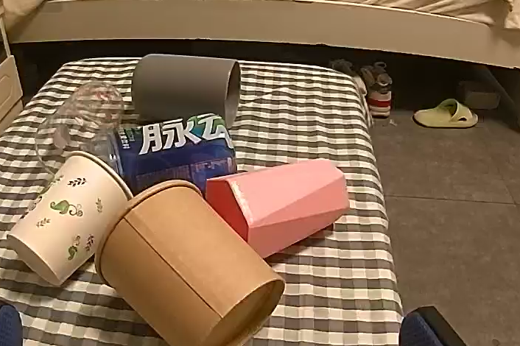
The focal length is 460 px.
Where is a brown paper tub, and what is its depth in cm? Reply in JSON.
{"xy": [190, 277], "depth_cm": 23.6}
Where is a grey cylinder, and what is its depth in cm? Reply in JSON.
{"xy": [169, 87], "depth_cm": 43.7}
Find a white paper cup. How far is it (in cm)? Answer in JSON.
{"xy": [59, 233], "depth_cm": 29.3}
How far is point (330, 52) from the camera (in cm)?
142.6
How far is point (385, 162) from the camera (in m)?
1.270
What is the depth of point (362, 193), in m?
0.389
